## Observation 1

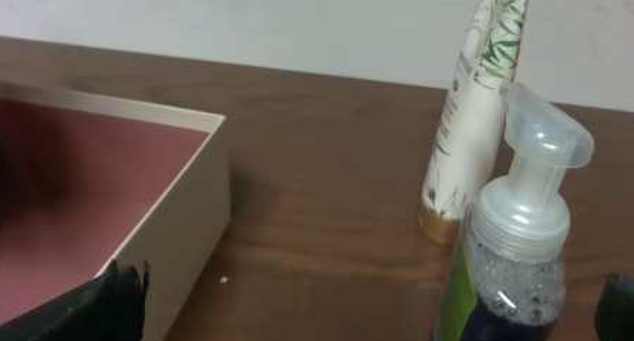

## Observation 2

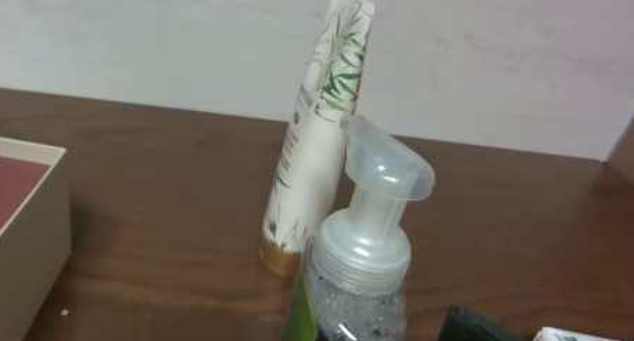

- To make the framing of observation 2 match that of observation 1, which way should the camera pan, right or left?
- Left.
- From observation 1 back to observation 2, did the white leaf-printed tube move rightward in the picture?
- No.
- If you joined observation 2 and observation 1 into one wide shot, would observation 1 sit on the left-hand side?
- Yes.
